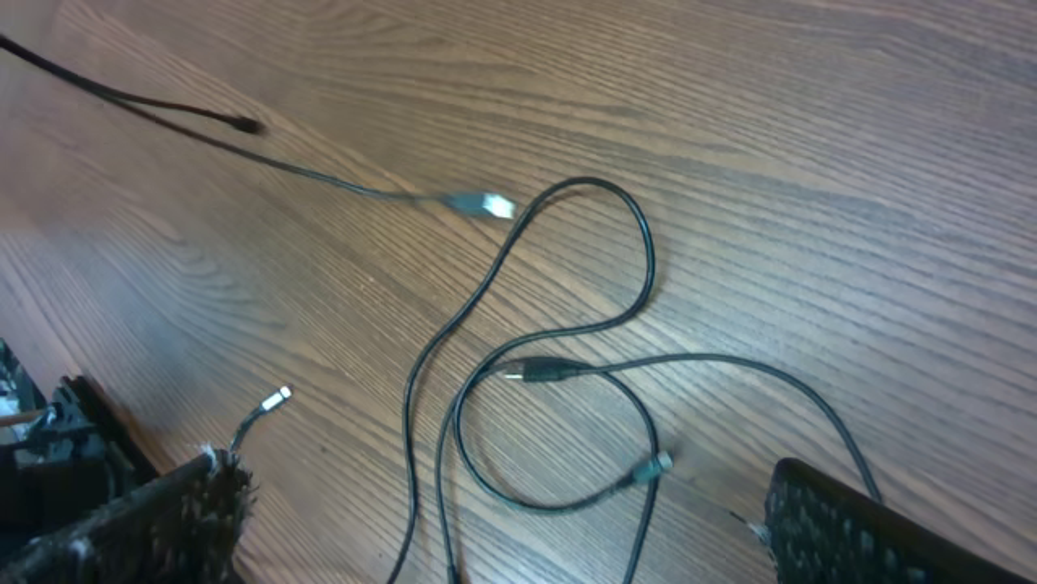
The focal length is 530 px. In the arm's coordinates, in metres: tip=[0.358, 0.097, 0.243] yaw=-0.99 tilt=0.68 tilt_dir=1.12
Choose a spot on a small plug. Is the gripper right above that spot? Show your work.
Small plug: pixel (473, 203)
Spot straight below the gripper: (674, 400)
Error right in the picture ≈ -0.143 m
Error up in the picture ≈ 0.144 m
Picture right, in the arm's axes = (cos(yaw), sin(yaw)) = (cos(-0.99), sin(-0.99)) = (0.549, -0.836)
Picture up, in the arm's axes = (-sin(yaw), cos(yaw)) = (0.836, 0.549)
Move = error right × picture right + error up × picture up = -0.143 × (0.549, -0.836) + 0.144 × (0.836, 0.549) = (0.042, 0.199) m
New position = tip + move = (0.358, 0.097) + (0.042, 0.199) = (0.400, 0.296) m
Distance to move = √(0.042² + 0.199²) = 0.203 m
Lined up (within 0.02 m)? 0.203 ≥ 0.02, so no
